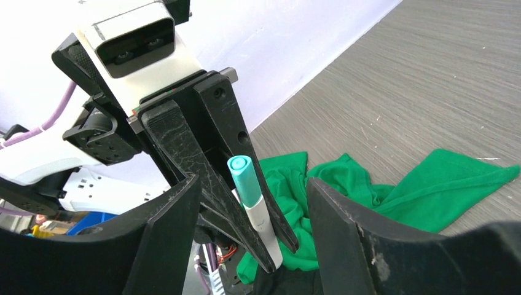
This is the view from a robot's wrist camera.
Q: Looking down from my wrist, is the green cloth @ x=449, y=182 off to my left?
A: no
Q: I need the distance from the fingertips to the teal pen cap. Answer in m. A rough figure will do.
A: 0.02 metres
